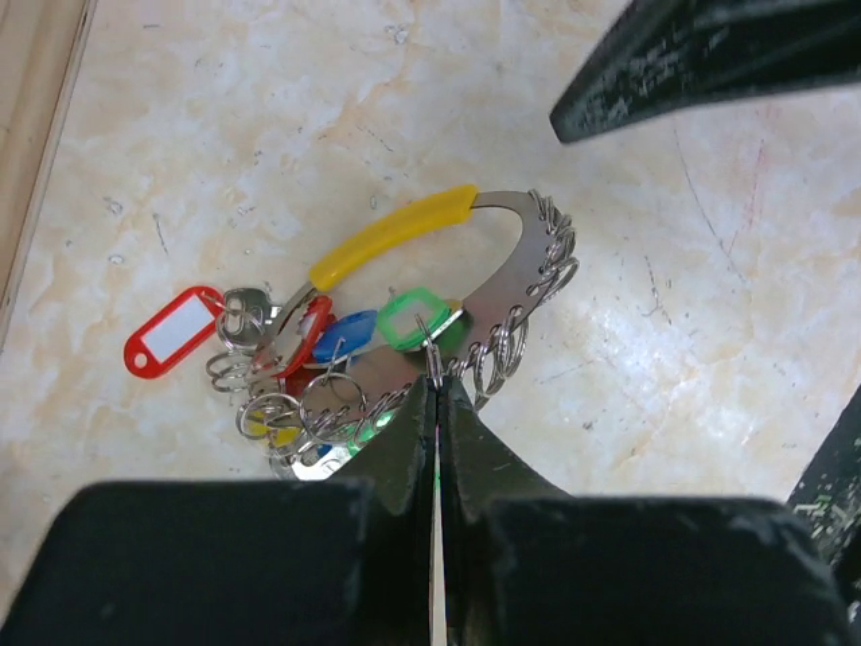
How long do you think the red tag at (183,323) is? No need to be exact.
5 cm
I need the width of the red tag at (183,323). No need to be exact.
2 cm
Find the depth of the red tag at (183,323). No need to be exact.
22 cm
